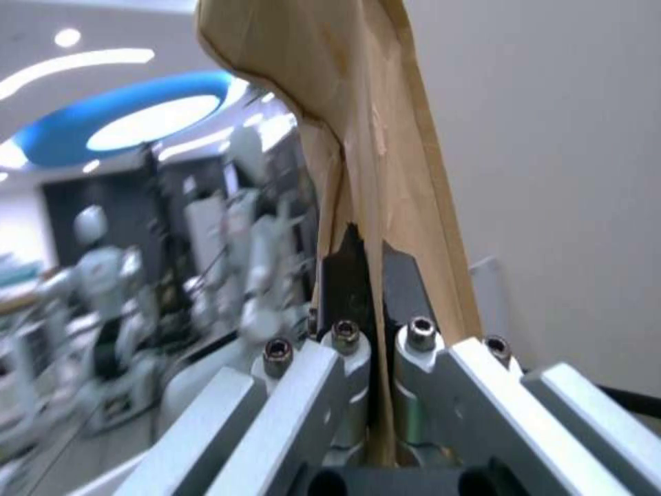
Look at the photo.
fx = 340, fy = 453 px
What distance is the surface at (519, 112) from the camera at in cm?
115.2 cm
What is the distance between the camera and the surface at (516, 170) in cm?
119.7 cm
How far into the scene is the surface at (632, 397), counting from the camera in cm?
102.7 cm
